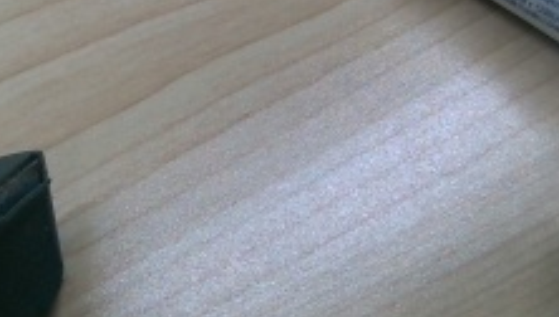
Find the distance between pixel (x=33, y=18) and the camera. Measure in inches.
The camera's distance to pixel (x=33, y=18) comes out to 4.7 in.
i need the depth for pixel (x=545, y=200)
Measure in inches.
The camera sees pixel (x=545, y=200) at a depth of 4.1 in.
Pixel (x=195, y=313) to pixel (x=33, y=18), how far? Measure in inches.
Measured point to point, pixel (x=195, y=313) and pixel (x=33, y=18) are 2.9 in apart.
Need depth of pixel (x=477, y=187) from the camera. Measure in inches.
The image puts pixel (x=477, y=187) at a depth of 4.1 in.
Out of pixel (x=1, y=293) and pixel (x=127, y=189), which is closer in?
Of the two, pixel (x=1, y=293) and pixel (x=127, y=189), the one nearest the camera is pixel (x=1, y=293).
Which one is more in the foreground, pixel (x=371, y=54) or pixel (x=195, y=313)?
Checking pixel (x=371, y=54) against pixel (x=195, y=313), the one with less depth is pixel (x=195, y=313).
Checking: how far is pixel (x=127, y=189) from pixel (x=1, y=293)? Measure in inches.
From pixel (x=127, y=189) to pixel (x=1, y=293) it is 1.4 in.
